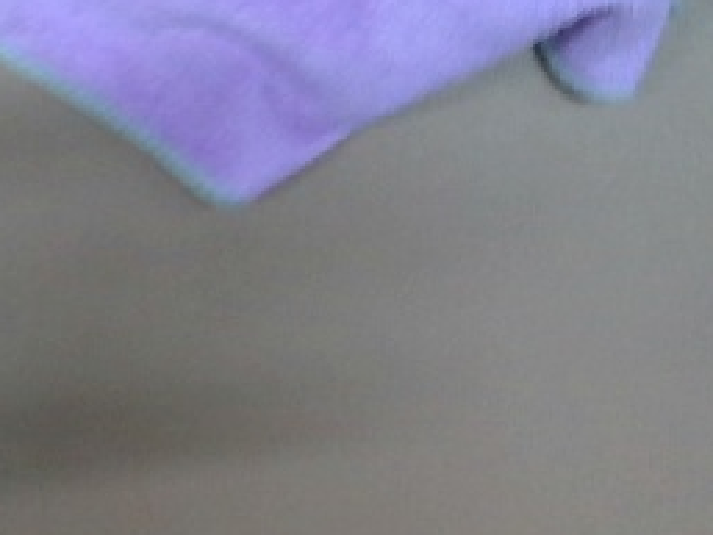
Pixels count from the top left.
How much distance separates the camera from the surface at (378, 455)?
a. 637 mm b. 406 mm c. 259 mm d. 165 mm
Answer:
b.
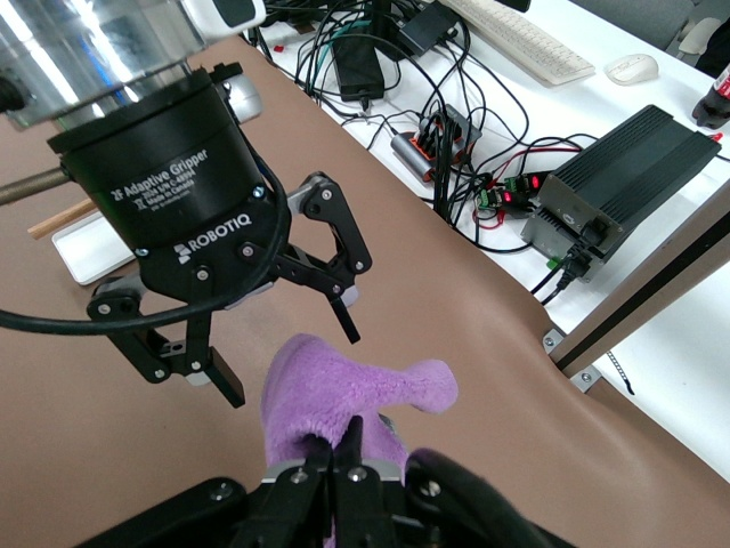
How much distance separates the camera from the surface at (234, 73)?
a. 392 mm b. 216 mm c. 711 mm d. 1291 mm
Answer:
b.
